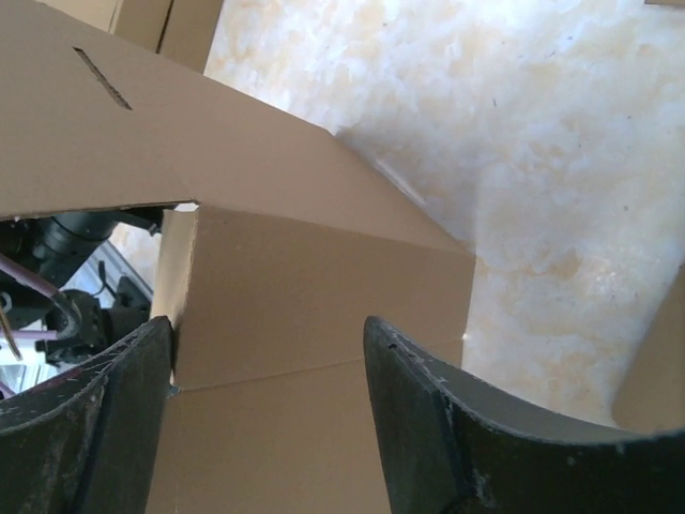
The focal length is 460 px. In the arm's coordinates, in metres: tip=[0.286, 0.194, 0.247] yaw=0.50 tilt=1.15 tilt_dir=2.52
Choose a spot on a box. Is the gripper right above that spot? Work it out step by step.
Box: at (72, 123)
Spot straight below the gripper: (515, 313)
Gap right in the image ~ -0.034 m
Gap up in the image ~ 0.061 m
Image right, in the arm's axes = (cos(yaw), sin(yaw)) = (cos(0.50), sin(0.50)) = (0.878, 0.479)
Image up, in the arm's axes = (-sin(yaw), cos(yaw)) = (-0.479, 0.878)
Move = gap right * image right + gap up * image up = -0.034 * (0.878, 0.479) + 0.061 * (-0.479, 0.878) = (-0.059, 0.037) m
Target = tip + move = (0.286, 0.194) + (-0.059, 0.037) = (0.227, 0.231) m
Length of the move = sqrt((-0.059)**2 + 0.037**2) = 0.070 m
Lined up (within 0.02 m)? 0.070 >= 0.02, so no
